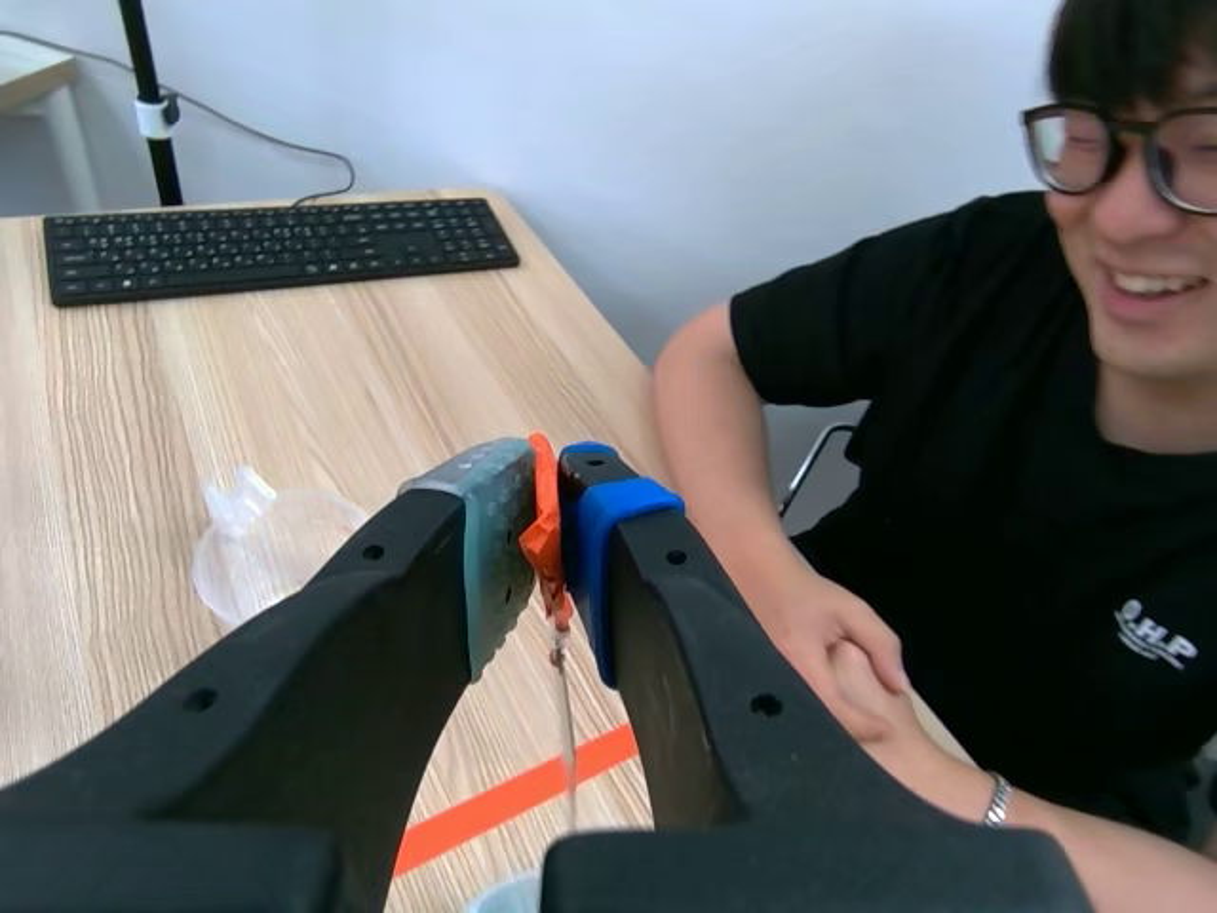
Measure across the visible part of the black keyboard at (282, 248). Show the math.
Real size ≈ 41.0 cm
Edge pixels: (48, 262), (505, 236)
Apparent size = √((505 - 48)² + (262 - 236)²) = 458 px
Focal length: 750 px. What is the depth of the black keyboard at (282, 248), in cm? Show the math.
Depth = focal length × real size / apparent size = 750 × 41.0 / 458 = 67.1 cm
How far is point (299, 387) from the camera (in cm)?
60.7
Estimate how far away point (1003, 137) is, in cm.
75.4
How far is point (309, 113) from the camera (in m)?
0.874
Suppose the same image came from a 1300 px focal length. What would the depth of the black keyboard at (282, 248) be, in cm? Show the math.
Depth = focal length × real size / apparent size = 1300 × 41.0 / 458 = 116.4 cm
